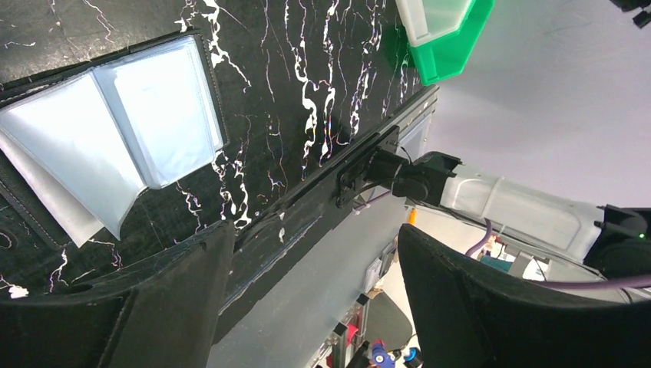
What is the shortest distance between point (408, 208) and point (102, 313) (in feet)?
3.14

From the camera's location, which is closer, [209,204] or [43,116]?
[43,116]

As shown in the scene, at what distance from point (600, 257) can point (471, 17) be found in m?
0.44

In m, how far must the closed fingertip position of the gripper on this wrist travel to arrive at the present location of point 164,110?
0.16

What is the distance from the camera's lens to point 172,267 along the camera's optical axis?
0.09 meters

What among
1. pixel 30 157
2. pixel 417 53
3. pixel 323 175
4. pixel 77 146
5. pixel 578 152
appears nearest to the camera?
pixel 30 157

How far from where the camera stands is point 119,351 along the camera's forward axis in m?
0.07

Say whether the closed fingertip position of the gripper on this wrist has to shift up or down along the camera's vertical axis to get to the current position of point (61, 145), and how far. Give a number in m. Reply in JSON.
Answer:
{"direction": "up", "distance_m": 0.042}

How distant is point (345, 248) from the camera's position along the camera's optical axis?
68.1cm

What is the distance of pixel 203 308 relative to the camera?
4.40 inches

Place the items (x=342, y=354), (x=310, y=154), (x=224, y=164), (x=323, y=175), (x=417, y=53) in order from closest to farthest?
(x=224, y=164) < (x=310, y=154) < (x=323, y=175) < (x=417, y=53) < (x=342, y=354)

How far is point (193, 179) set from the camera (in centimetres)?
30.1

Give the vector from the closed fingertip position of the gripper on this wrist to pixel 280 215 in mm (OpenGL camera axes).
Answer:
(-49, -19, -293)

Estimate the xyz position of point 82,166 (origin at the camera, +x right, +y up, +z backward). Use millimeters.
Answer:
(-148, 13, -206)

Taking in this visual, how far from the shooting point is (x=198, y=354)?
10.7 cm

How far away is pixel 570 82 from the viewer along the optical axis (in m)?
0.59

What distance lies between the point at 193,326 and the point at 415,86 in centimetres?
64.1

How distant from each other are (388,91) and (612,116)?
0.40m

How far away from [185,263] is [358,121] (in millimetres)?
449

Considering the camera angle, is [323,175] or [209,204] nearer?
[209,204]

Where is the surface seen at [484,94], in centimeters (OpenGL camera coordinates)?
(34.7, 19.6, -69.6)

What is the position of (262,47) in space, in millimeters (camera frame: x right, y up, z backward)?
(-52, 130, -306)

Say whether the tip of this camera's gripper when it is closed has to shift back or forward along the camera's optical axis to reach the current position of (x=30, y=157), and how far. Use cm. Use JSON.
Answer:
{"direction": "forward", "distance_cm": 2.8}

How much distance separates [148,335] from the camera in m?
0.08

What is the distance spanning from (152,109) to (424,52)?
439mm

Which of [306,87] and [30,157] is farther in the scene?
[306,87]

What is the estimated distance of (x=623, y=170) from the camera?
2.007ft
